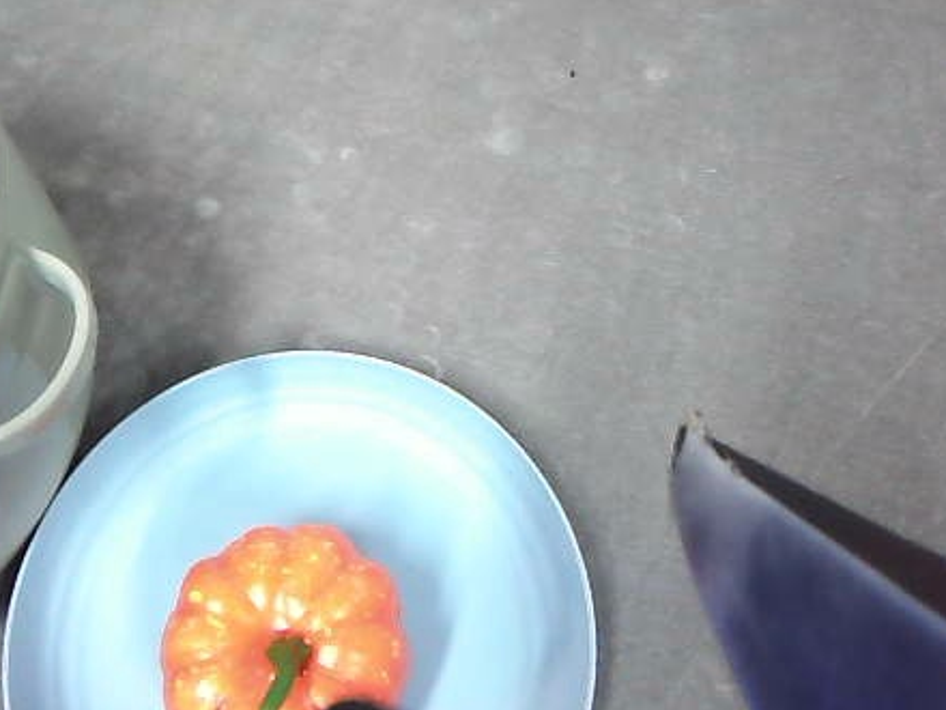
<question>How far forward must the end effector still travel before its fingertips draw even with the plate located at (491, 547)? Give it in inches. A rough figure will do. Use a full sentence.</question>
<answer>Counting only the direction the gripper points, the plate is ahead of the jaw tips by 7 inches.</answer>
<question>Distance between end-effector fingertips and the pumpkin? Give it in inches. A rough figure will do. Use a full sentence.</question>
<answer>Distance from the claw tips to the pumpkin is estimated at 7 inches.</answer>
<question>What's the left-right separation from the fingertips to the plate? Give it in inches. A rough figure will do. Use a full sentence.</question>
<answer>The horizontal offset in the image from the tool tip to the plate is 2 inches to the right.</answer>
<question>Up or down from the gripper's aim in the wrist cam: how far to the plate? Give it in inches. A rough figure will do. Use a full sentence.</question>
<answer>For the arm to point straight at the plate, its up/down shift in the gripper's own frame is 6 inches down.</answer>
